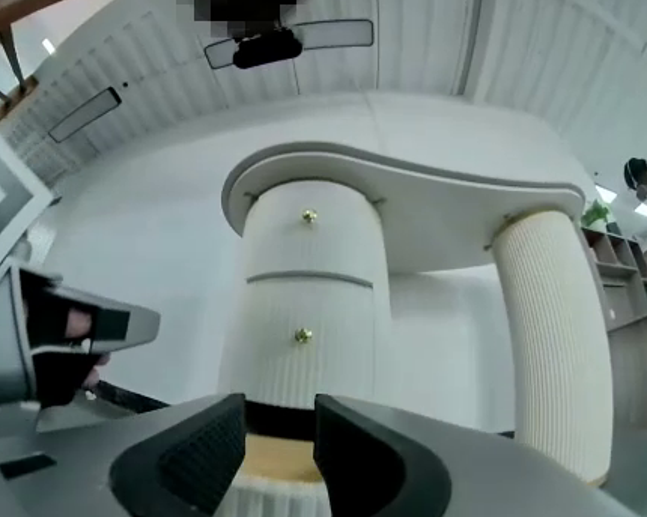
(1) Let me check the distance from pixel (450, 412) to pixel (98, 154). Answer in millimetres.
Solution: Roughly 4295 mm.
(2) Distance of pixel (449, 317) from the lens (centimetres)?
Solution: Roughly 87.6 cm.
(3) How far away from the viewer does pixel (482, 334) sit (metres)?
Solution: Roughly 0.838 m.
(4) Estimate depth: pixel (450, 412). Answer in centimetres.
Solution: Roughly 69.6 cm.
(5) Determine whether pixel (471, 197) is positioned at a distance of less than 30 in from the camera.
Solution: Yep.
